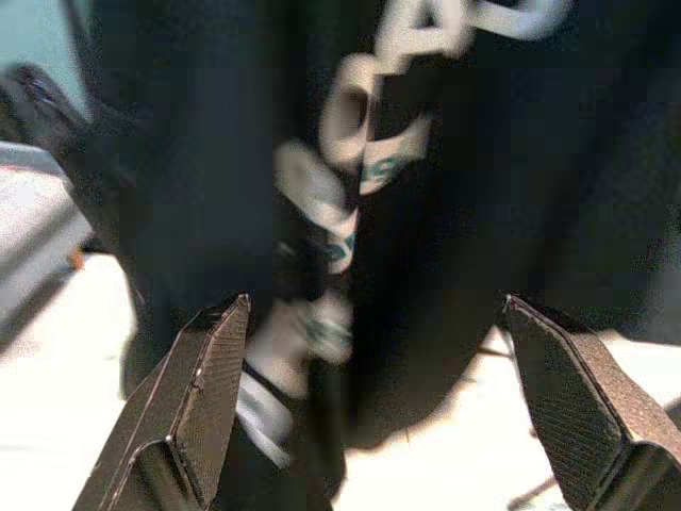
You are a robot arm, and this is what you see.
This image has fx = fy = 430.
* **pixel (581, 485)–pixel (179, 434) distance (meters):** 0.074
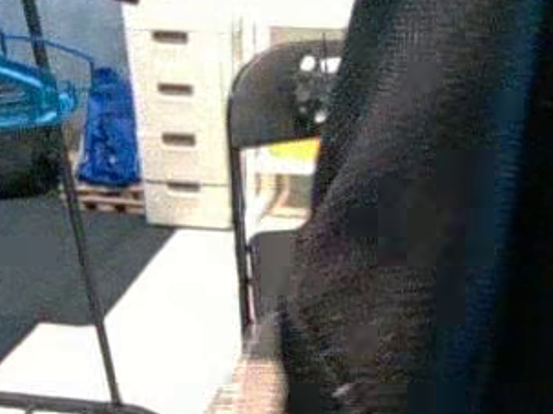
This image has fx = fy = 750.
* **pixel (245, 363)–pixel (267, 367) distance (meters):** 0.003
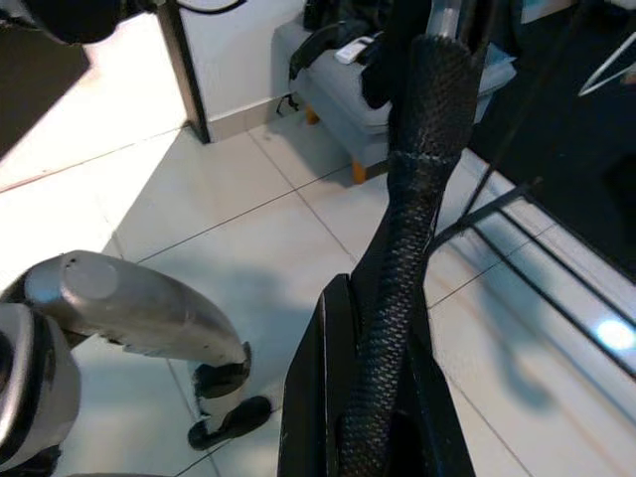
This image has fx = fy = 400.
* **pixel (326, 228)–pixel (117, 140) distance (meters):** 0.714
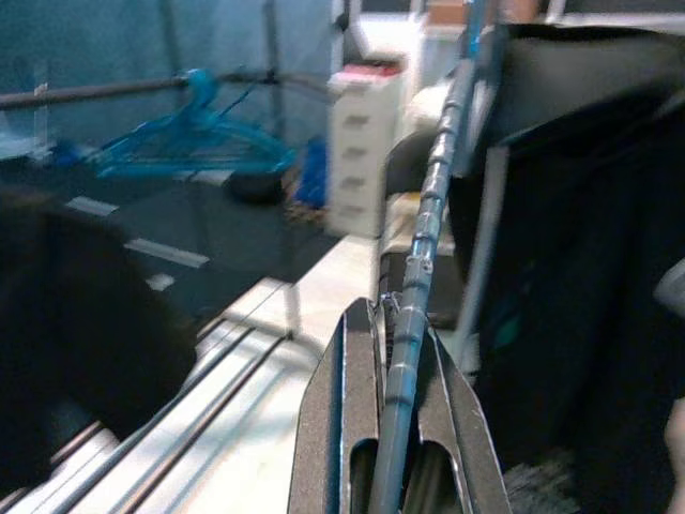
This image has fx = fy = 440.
* **pixel (378, 342)–pixel (396, 432) distance (meters):** 0.019
